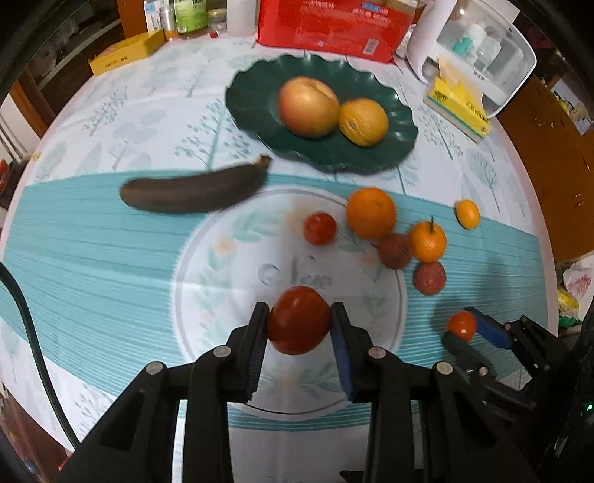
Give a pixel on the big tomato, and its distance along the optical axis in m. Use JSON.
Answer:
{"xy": [299, 319], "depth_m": 0.103}

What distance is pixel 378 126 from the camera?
0.647 ft

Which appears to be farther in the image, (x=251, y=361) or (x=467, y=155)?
(x=467, y=155)

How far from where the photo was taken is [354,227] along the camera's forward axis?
186mm

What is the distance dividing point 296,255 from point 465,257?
20.0 centimetres

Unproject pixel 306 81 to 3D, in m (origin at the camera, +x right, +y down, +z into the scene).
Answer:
(0.010, -0.162, 0.174)

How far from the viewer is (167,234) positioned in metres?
0.179

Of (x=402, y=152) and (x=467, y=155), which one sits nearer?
(x=402, y=152)

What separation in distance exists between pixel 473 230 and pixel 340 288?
0.205 metres

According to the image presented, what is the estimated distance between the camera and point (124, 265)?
0.165 metres

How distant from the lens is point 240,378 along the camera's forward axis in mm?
66

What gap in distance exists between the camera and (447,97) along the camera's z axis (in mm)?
263

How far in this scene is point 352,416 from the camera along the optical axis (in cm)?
15.4

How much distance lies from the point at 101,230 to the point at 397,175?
0.326 meters

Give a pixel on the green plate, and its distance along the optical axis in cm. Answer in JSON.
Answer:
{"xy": [389, 148], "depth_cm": 22.6}

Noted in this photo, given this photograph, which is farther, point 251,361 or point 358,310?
point 358,310

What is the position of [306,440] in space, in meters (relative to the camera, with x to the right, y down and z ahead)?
(0.009, 0.158, 0.143)

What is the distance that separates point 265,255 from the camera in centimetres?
18.6

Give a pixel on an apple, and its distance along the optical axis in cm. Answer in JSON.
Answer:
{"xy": [307, 105], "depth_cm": 17.5}

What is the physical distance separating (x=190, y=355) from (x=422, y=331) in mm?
205
